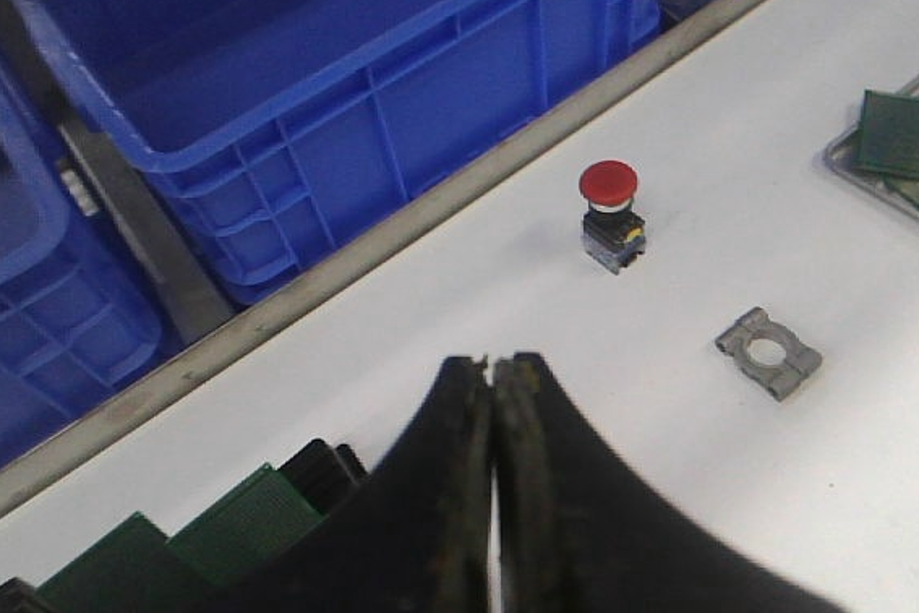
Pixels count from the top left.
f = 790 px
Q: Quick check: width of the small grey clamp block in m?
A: 0.052m
